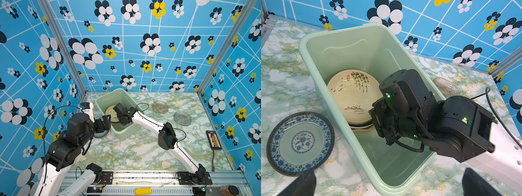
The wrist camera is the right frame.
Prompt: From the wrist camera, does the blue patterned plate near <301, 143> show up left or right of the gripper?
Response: left

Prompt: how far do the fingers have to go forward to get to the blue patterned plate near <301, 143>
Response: 23 cm

